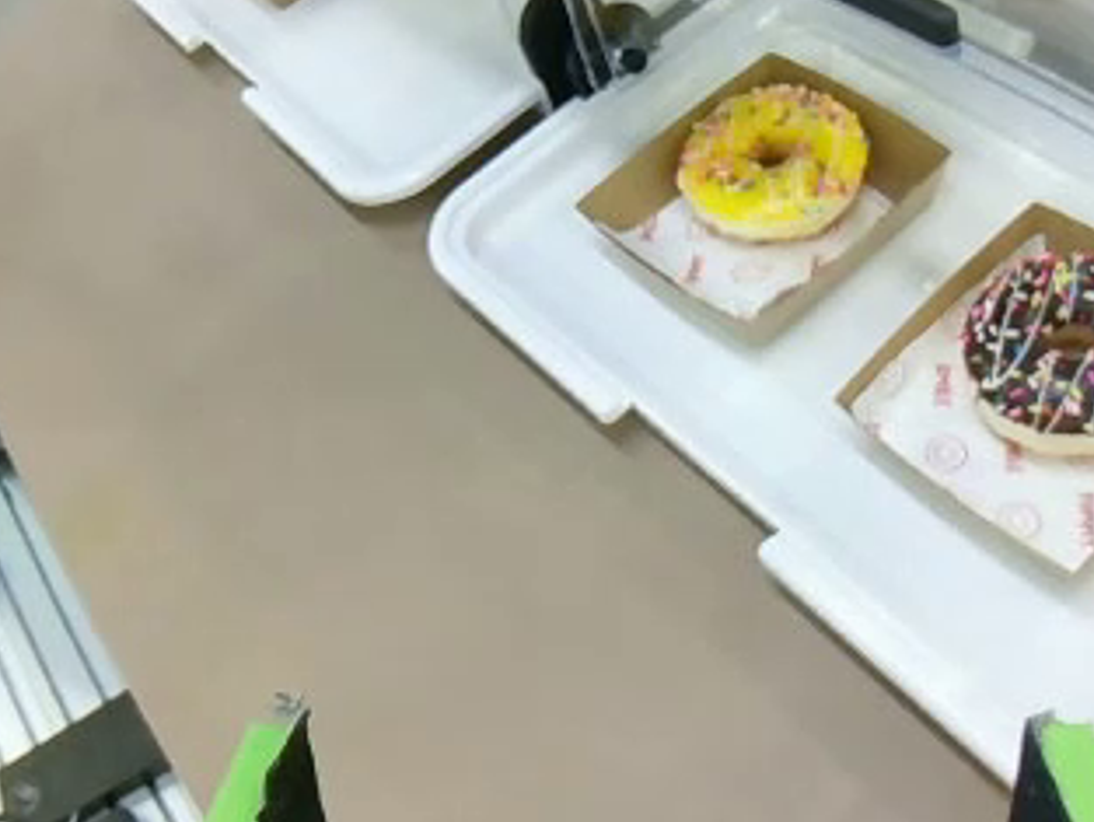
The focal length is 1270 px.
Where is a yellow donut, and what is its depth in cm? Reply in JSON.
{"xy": [777, 159], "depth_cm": 62.2}
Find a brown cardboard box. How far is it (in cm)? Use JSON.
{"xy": [910, 159], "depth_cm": 60.1}
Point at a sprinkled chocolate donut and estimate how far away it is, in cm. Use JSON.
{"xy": [1071, 337], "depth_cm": 49.9}
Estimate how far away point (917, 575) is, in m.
0.493
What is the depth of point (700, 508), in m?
0.550
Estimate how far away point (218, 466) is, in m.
0.645
